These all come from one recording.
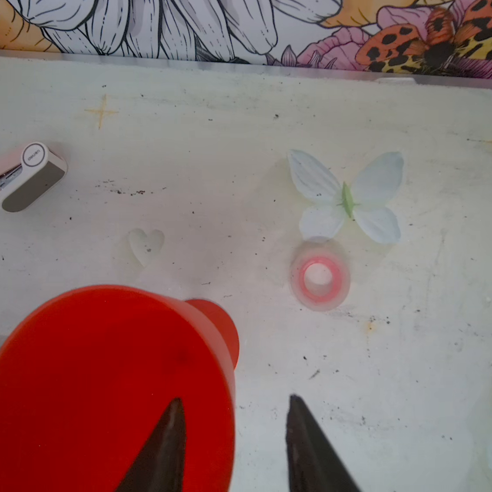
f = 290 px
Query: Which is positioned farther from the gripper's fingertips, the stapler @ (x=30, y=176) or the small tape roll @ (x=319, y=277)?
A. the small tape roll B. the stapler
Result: B. the stapler
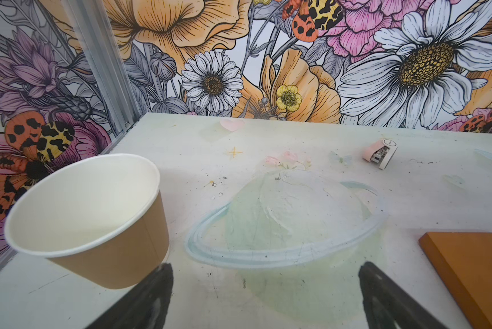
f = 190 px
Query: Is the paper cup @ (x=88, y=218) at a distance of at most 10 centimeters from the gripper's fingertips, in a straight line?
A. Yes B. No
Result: B. No
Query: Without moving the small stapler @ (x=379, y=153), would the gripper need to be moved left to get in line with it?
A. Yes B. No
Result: B. No
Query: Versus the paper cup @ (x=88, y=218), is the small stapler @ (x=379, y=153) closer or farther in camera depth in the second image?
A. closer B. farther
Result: B. farther
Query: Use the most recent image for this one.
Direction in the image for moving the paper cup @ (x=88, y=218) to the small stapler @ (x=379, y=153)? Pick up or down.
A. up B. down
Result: A. up
